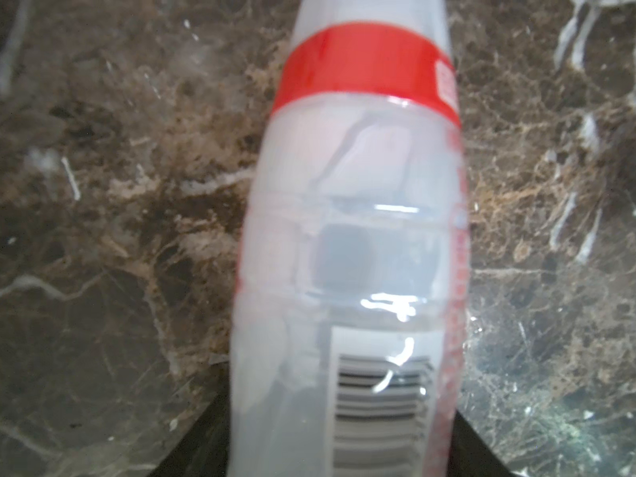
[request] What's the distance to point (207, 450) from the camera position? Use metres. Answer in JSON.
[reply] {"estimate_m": 0.065}
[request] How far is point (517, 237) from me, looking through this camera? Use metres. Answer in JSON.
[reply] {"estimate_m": 0.106}
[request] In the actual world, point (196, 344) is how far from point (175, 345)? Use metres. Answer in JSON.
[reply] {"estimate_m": 0.007}
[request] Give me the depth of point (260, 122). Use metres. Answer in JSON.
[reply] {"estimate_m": 0.091}
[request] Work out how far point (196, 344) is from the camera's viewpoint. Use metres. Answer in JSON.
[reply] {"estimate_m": 0.096}
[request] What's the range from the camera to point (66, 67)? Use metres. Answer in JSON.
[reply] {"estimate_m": 0.084}
